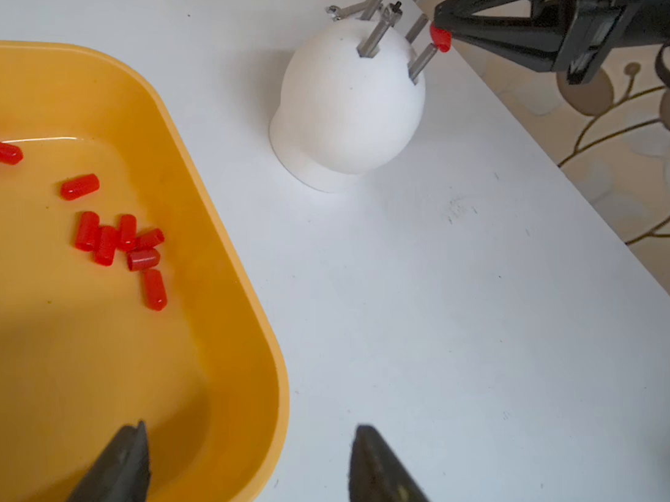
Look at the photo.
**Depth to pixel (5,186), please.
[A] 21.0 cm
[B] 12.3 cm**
A

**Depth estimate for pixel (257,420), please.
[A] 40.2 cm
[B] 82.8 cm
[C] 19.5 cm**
C

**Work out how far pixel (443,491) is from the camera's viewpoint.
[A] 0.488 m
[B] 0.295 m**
B

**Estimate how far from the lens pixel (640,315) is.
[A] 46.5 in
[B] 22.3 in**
B

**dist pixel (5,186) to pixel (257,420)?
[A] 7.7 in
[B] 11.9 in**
A

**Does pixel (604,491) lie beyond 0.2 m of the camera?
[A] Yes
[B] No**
A

